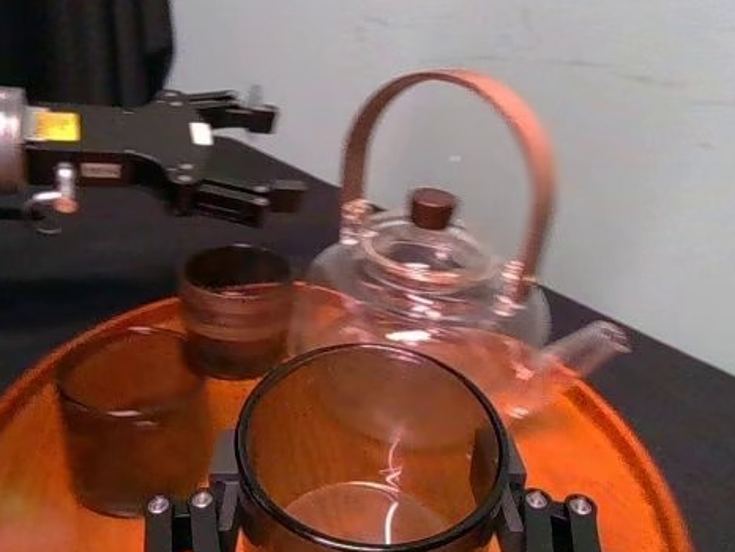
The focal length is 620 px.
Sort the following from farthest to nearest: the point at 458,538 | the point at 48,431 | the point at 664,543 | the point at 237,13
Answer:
the point at 237,13, the point at 48,431, the point at 664,543, the point at 458,538

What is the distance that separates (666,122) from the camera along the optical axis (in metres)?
0.452

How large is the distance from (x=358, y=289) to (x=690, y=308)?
28.1 centimetres

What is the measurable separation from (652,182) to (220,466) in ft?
1.363

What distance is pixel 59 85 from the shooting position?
94.8 centimetres

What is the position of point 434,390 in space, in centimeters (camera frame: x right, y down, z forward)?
(2.0, 3.4, 18.8)

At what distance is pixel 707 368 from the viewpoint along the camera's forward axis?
0.454 metres

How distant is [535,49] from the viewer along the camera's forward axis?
513mm

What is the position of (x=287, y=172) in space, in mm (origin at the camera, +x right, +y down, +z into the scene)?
(-100, -130, 773)

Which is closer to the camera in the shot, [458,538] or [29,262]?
[458,538]

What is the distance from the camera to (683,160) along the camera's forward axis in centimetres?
45.1

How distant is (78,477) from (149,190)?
16.2 cm

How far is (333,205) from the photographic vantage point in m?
0.677

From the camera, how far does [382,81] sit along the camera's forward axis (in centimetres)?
64.8

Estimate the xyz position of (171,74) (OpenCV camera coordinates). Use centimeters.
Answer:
(-31.9, -32.7, 98.8)

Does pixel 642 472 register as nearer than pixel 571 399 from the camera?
Yes

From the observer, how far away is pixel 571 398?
39.0 centimetres

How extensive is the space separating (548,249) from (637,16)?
7.75 inches

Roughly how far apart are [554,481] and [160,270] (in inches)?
13.41

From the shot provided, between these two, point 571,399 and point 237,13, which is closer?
point 571,399

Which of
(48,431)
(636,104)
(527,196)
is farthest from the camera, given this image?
(527,196)

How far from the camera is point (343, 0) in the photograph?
66.3 centimetres

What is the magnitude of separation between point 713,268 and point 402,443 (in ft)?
1.160
